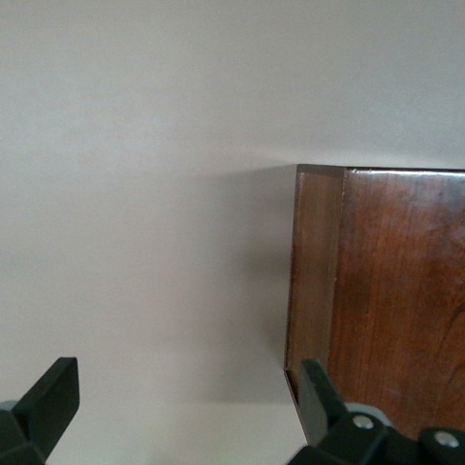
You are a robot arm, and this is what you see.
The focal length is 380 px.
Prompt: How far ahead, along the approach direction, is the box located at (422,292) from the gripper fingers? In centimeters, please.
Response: 22.0

